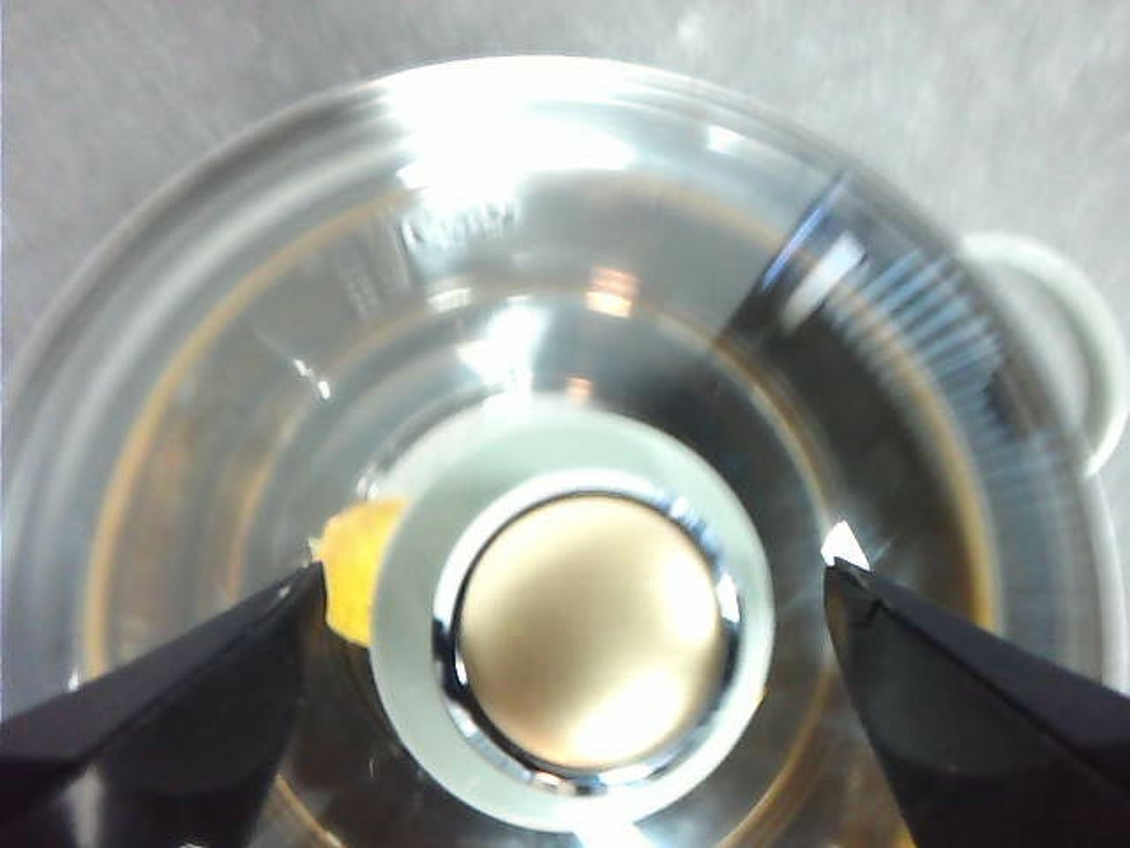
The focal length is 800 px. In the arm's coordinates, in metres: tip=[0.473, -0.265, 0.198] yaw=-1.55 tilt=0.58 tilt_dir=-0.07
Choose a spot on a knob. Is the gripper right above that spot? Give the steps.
Knob: pixel (574, 658)
Going straight down, the gripper lands at: (577, 587)
Offset right in the picture ≈ 0.000 m
Offset up in the picture ≈ -0.011 m
Picture right, in the arm's axes = (cos(yaw), sin(yaw)) = (cos(-1.55), sin(-1.55)) = (0.021, -1.000)
Picture up, in the arm's axes = (-sin(yaw), cos(yaw)) = (1.000, 0.021)
Move = offset right × picture right + offset up × picture up = 0.000 × (0.021, -1.000) + (-0.011) × (1.000, 0.021) = (-0.011, 0.000) m
New position = tip + move = (0.473, -0.265) + (-0.011, 0.000) = (0.462, -0.265) m
Length of the move = √((-0.011)² + 0.000²) = 0.011 m
Lined up (within 0.02 m)? 0.011 < 0.02, so yes
